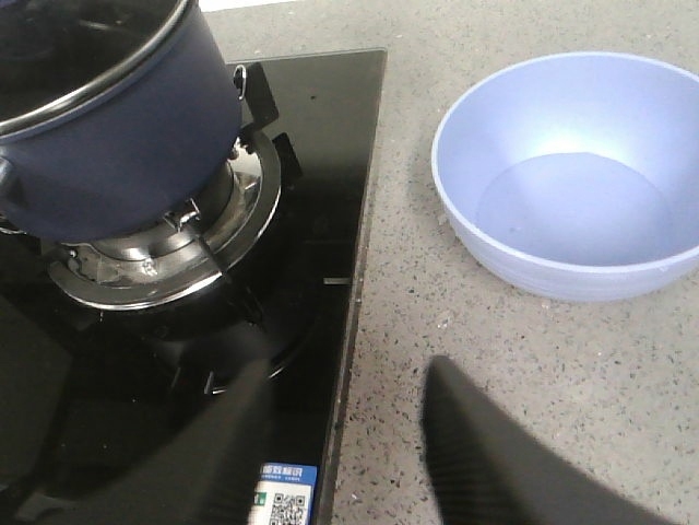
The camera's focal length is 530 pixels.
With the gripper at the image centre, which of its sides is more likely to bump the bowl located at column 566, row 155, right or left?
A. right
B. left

A

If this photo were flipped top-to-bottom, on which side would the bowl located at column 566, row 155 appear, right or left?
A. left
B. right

B

